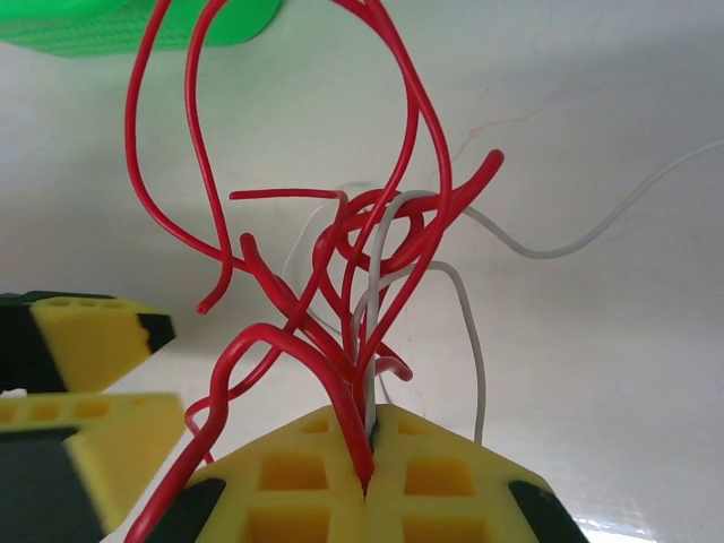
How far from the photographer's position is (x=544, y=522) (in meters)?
0.055

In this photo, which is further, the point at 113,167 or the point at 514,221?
the point at 113,167

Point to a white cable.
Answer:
(466,318)

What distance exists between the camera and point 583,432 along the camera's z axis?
0.173 meters

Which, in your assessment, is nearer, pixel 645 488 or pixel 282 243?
pixel 645 488

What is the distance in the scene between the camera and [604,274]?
0.173 metres

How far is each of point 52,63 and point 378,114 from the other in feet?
0.894

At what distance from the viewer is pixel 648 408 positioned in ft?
0.541

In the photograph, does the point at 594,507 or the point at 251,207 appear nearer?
the point at 594,507

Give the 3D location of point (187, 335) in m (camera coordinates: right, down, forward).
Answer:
(-0.101, 0.037, 0.259)

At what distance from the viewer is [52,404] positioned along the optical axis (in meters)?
0.131

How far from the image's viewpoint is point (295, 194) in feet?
0.766

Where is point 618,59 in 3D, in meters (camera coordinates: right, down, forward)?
(0.103, -0.085, 0.175)

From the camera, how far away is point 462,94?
0.200 metres

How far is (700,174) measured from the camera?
0.162 m

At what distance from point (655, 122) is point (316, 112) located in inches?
5.99

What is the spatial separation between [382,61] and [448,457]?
198 mm

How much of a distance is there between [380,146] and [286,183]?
0.180 feet
